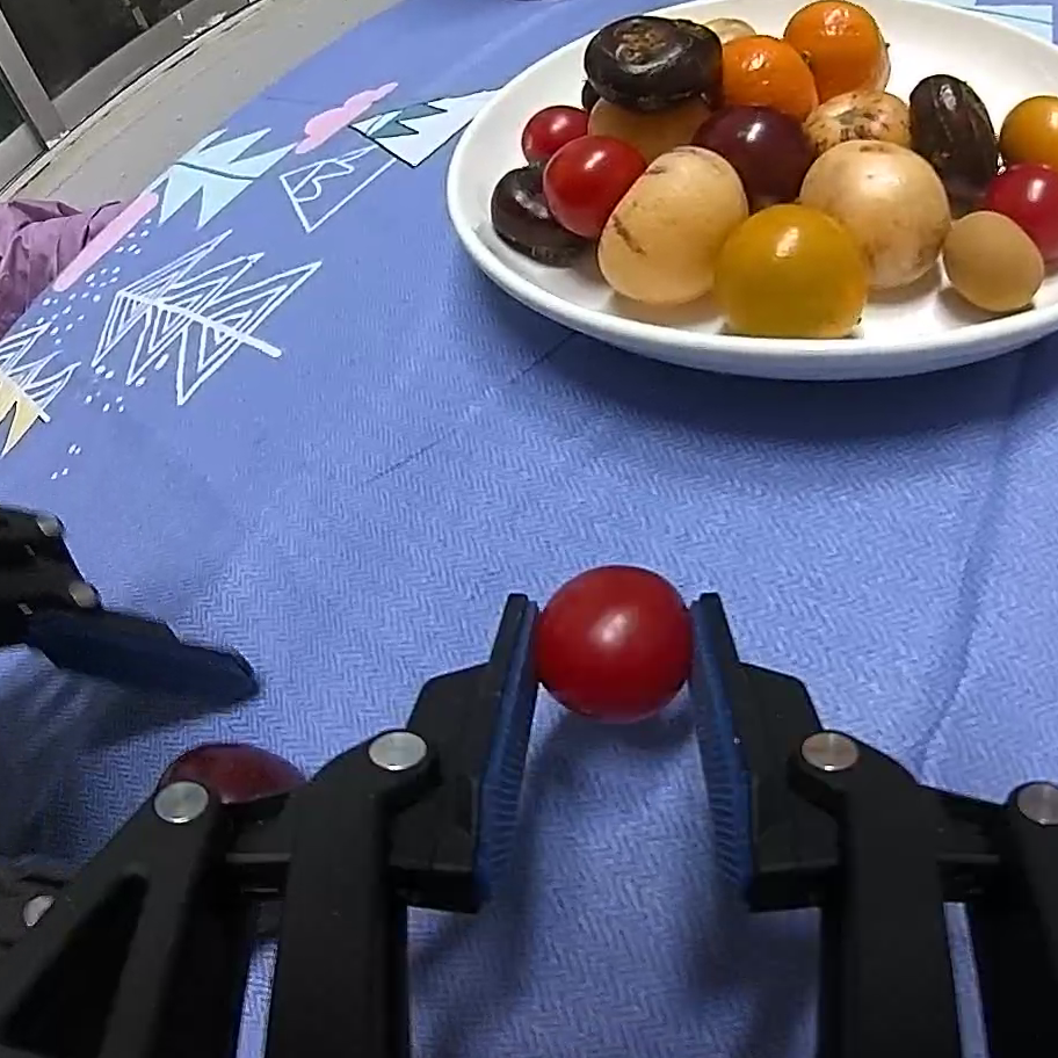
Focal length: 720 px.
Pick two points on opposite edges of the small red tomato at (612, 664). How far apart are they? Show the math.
Real size ~ 2.6 cm
Opposite edges: (612, 565), (612, 722)
Apparent size = 722 - 565 = 157 px
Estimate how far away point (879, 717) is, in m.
0.129
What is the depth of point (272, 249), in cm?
31.5
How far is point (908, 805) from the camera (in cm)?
6.7
